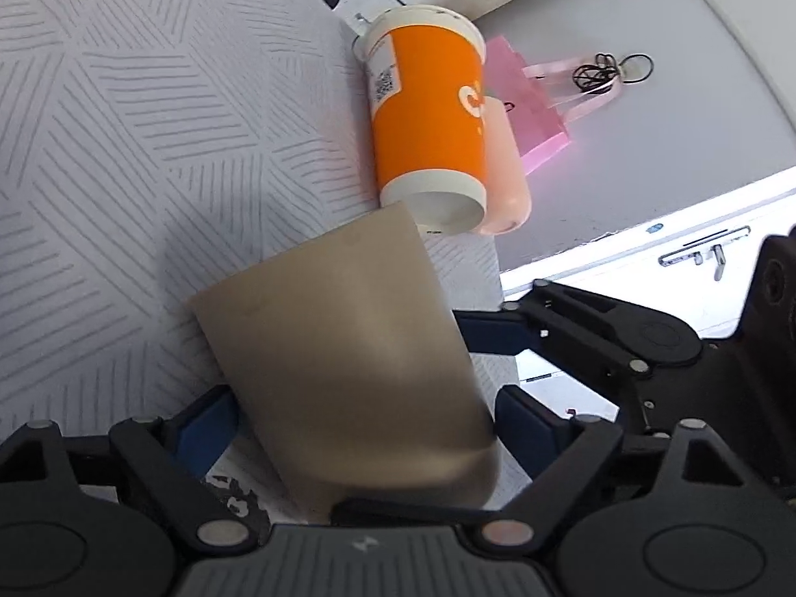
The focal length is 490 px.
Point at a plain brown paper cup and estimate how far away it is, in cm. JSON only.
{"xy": [349, 359], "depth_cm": 11.8}
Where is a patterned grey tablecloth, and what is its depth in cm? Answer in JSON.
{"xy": [30, 138], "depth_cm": 11.5}
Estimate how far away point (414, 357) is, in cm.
11.9
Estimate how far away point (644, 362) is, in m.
0.153
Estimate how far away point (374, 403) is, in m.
0.119
